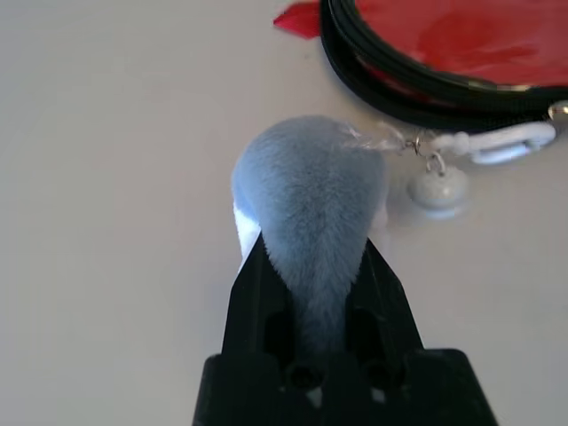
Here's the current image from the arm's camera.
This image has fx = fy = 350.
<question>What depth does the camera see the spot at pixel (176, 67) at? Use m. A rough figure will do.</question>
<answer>0.22 m</answer>
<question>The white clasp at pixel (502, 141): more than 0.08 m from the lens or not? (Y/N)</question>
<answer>Y</answer>
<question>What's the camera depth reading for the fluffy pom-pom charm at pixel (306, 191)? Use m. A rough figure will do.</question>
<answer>0.10 m</answer>
